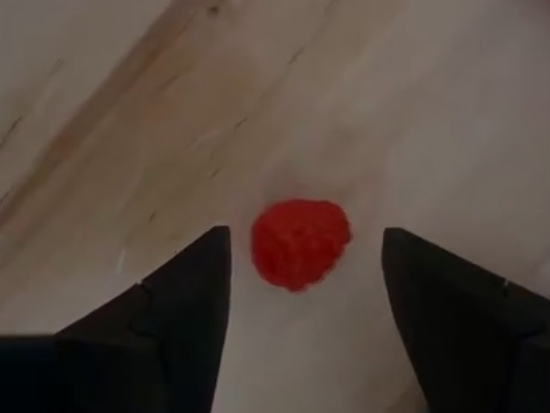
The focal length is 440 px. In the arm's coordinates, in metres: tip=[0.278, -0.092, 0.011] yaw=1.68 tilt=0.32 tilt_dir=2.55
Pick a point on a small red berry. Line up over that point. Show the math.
Small red berry: at (300, 242)
Going straight down, the gripper lands at: (305, 250)
Offset right in the image: about -0.002 m
Offset up in the image: about 0.002 m
Image right, in the arm's axes = (cos(yaw), sin(yaw)) = (cos(1.68), sin(1.68)) = (-0.109, 0.994)
Image up, in the arm's axes = (-sin(yaw), cos(yaw)) = (-0.994, -0.109)
Move = offset right * image right + offset up * image up = -0.002 * (-0.109, 0.994) + 0.002 * (-0.994, -0.109) = (-0.002, -0.002) m
Target = tip + move = (0.278, -0.092) + (-0.002, -0.002) = (0.276, -0.094) m
Length of the move = sqrt((-0.002)^2 + (-0.002)^2) = 0.003 m
Already lined up (within 0.02 m)? 0.003 < 0.02, so yes
